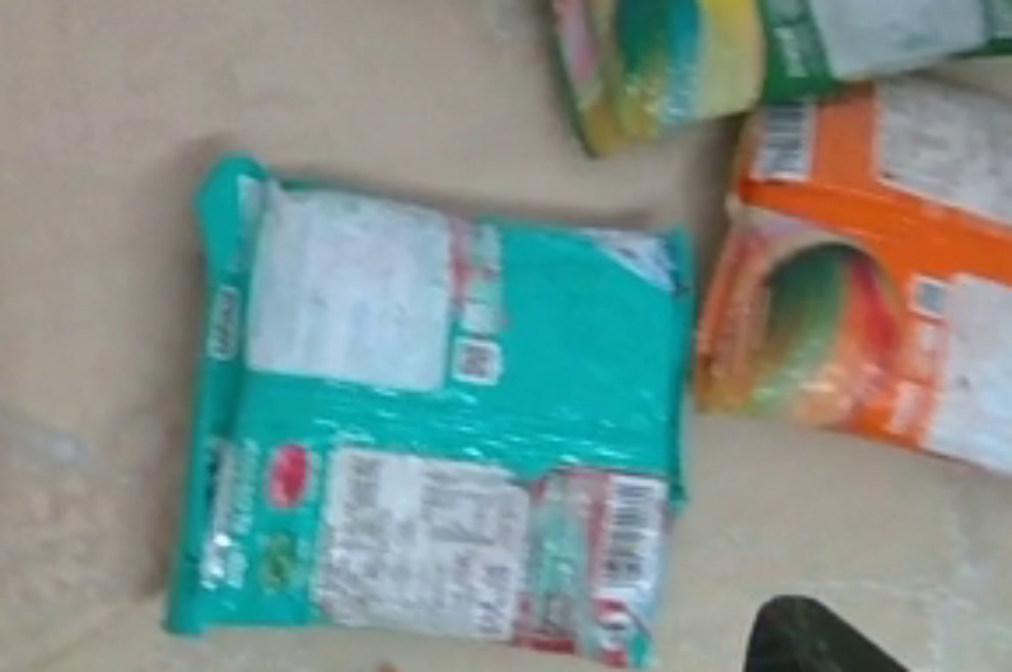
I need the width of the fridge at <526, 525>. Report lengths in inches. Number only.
Not in view.
